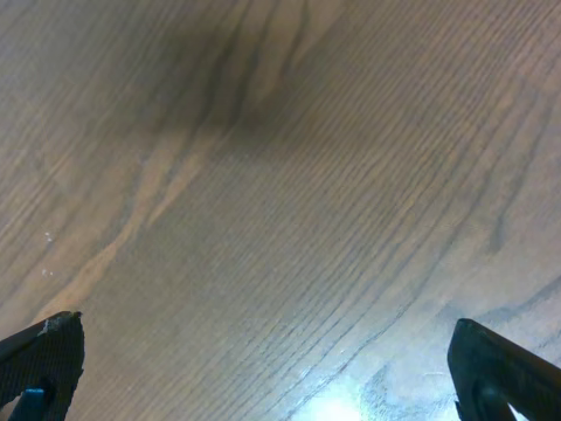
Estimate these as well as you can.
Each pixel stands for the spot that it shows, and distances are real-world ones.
The estimated distance from point (53, 296) to point (91, 380) is seven centimetres.
In this image, the depth of point (53, 296) is roughly twenty-eight centimetres.
The camera sees point (91, 380) at a depth of twenty-seven centimetres.
The scene depth at point (440, 340) is twenty-five centimetres.
From the viewpoint of this photo, point (401, 269) is twenty-five centimetres away.
The photo places point (210, 77) at a depth of twenty-seven centimetres.
